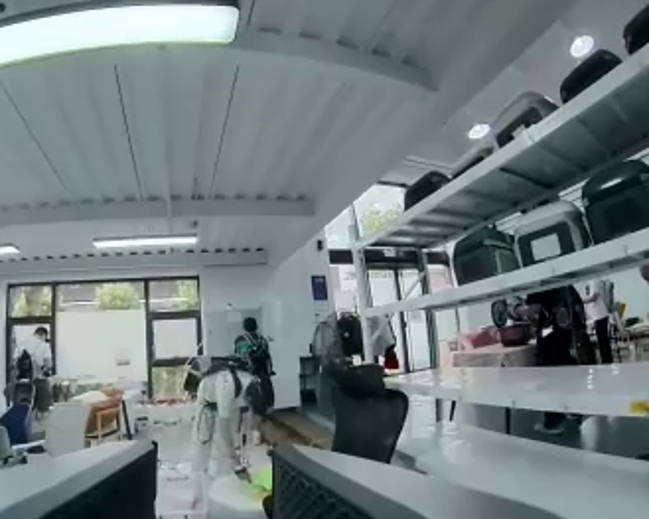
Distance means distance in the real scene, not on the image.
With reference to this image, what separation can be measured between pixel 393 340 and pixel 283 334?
7.230ft

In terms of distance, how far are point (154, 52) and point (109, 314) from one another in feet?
13.01

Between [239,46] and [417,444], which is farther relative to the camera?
[417,444]

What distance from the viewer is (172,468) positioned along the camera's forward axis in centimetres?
217.8

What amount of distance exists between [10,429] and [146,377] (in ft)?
7.95

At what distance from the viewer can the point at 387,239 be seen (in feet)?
6.16

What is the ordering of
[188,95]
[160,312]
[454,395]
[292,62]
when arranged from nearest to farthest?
[454,395] < [292,62] < [188,95] < [160,312]

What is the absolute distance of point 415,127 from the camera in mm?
2171

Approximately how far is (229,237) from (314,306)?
1904mm

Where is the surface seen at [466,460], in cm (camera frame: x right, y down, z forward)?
(75.4, 91.6, 128.5)

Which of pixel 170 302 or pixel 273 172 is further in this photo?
pixel 170 302

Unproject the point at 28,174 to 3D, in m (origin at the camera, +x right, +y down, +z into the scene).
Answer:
(-2.383, -0.845, 1.641)

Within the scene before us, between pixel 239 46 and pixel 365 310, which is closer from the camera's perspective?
pixel 239 46

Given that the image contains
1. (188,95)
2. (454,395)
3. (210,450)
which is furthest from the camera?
(210,450)

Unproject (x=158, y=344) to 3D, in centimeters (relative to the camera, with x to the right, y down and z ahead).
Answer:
(-249.9, 131.2, 392.1)

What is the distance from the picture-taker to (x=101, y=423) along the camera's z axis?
1.96m

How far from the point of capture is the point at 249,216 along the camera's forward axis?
309.7cm

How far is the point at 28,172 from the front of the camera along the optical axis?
162.4 cm

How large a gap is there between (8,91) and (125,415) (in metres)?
3.52

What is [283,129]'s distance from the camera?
2.25 metres

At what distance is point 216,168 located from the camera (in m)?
2.50

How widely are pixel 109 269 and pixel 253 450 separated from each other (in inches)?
136.18

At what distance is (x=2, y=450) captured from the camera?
0.85m
